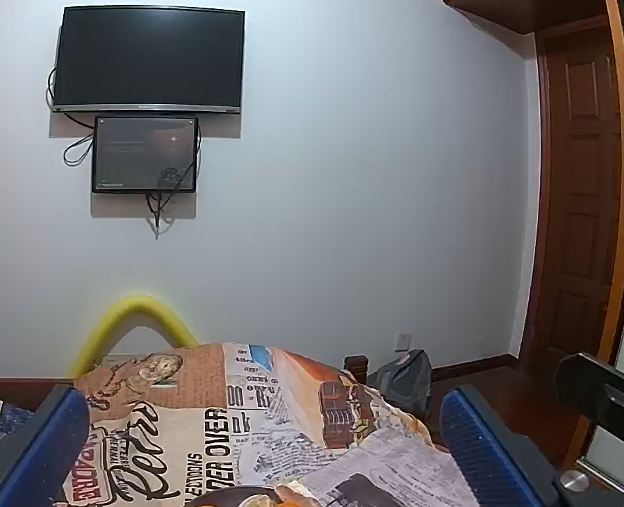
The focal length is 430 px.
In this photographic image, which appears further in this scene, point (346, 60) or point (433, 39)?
point (433, 39)

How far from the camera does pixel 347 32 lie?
1738 millimetres

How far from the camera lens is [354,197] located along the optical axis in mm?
1864

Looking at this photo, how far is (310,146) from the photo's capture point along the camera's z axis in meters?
1.753

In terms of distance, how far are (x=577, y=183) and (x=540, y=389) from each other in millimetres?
1145

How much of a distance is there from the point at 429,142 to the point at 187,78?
1.153 meters

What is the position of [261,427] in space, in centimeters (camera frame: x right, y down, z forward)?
(-8.5, 31.0, 71.4)

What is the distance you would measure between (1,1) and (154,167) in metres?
1.031

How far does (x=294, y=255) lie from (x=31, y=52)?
138.9 cm

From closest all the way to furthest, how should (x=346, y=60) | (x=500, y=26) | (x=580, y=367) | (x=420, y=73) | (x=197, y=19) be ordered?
(x=580, y=367)
(x=197, y=19)
(x=346, y=60)
(x=420, y=73)
(x=500, y=26)

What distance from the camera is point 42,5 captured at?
4.088ft

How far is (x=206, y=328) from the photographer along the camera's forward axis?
5.581ft

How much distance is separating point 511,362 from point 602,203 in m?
1.122

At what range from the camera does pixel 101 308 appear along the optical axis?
1.524 meters

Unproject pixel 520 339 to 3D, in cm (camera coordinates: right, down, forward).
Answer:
(127.5, 50.4, 234.6)

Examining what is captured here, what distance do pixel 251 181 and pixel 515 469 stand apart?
5.470 feet

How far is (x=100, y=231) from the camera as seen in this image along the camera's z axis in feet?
4.874

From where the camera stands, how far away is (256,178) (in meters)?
1.688

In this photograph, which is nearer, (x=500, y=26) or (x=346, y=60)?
(x=346, y=60)

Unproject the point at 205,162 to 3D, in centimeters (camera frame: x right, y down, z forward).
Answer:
(-40.9, -35.8, 160.2)

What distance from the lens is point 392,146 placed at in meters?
1.900

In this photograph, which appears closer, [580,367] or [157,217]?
[580,367]

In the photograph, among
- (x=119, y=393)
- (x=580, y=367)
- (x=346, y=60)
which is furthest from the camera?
(x=346, y=60)
